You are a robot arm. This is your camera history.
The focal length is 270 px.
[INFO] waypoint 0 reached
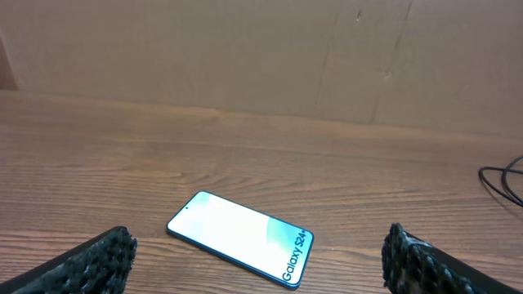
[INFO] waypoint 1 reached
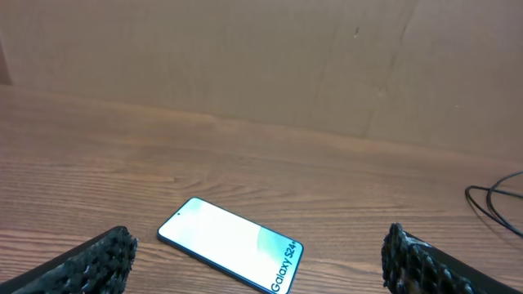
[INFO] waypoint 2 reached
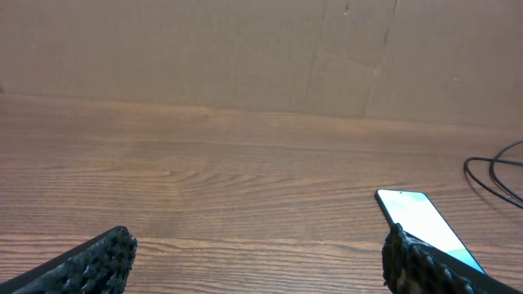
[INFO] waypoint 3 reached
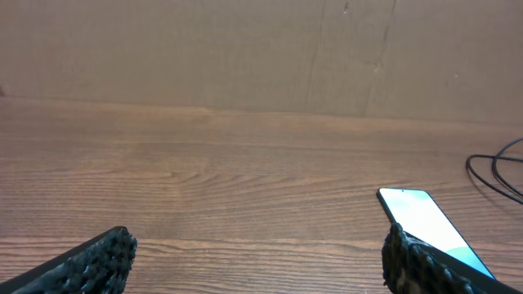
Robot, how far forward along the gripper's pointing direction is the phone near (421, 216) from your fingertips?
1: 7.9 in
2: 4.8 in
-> 1: 7.9 in
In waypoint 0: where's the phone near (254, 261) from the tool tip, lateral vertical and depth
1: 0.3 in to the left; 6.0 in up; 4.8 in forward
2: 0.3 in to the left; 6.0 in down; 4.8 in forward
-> 2: 0.3 in to the left; 6.0 in down; 4.8 in forward
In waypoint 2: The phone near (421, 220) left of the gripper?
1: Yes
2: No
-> 2: No
